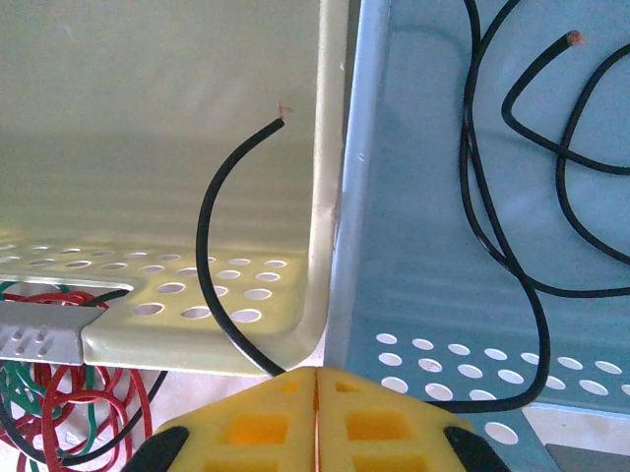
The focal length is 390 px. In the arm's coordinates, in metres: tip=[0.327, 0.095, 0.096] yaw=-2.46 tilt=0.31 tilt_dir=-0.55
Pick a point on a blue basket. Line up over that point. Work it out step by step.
Blue basket: pixel (429, 317)
Spot straight below the gripper: (335, 288)
Error right in the picture ≈ 0.043 m
Error up in the picture ≈ -0.013 m
Picture right, in the arm's axes = (cos(yaw), sin(yaw)) = (cos(-2.46), sin(-2.46)) = (-0.777, -0.630)
Picture up, in the arm's axes = (-sin(yaw), cos(yaw)) = (0.630, -0.777)
Move = error right * picture right + error up * picture up = 0.043 * (-0.777, -0.630) + (-0.013) * (0.630, -0.777) = (-0.042, -0.017) m
New position = tip + move = (0.327, 0.095) + (-0.042, -0.017) = (0.285, 0.078) m
Length of the move = sqrt((-0.042)^2 + (-0.017)^2) = 0.045 m
Lined up already (within 0.02 m)? 0.045 >= 0.02, so no
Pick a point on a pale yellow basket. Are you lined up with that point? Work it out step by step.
Pale yellow basket: pixel (128, 97)
Spot straight below the gripper: (335, 288)
Error right in the picture ≈ -0.090 m
Error up in the picture ≈ 0.084 m
Picture right, in the arm's axes = (cos(yaw), sin(yaw)) = (cos(-2.46), sin(-2.46)) = (-0.777, -0.630)
Picture up, in the arm's axes = (-sin(yaw), cos(yaw)) = (0.630, -0.777)
Move = error right * picture right + error up * picture up = -0.090 * (-0.777, -0.630) + 0.084 * (0.630, -0.777) = (0.123, -0.009) m
New position = tip + move = (0.327, 0.095) + (0.123, -0.009) = (0.450, 0.086) m
Length of the move = sqrt(0.123^2 + (-0.009)^2) = 0.123 m
Lined up (within 0.02 m)? 0.123 >= 0.02, so no
